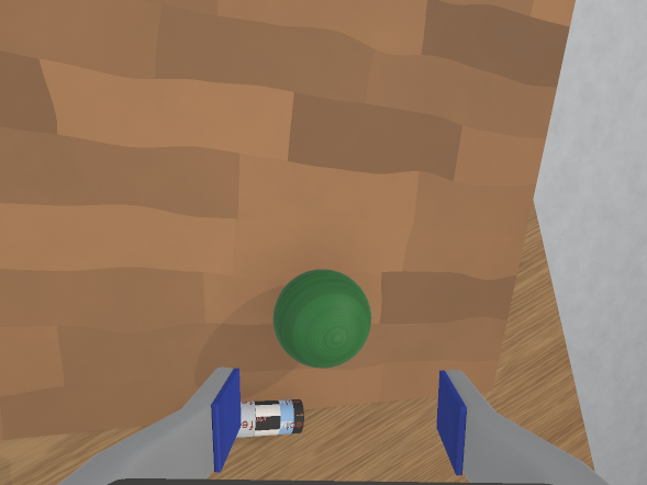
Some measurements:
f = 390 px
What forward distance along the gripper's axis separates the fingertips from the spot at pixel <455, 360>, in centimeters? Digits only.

15.6

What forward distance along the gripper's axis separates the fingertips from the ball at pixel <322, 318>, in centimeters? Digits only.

6.1

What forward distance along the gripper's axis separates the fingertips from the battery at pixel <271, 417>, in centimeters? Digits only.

9.4

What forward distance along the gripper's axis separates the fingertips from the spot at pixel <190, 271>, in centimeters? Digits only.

9.0

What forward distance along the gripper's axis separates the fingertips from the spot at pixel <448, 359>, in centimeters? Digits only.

15.4

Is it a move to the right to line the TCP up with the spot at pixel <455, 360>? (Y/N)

Y.

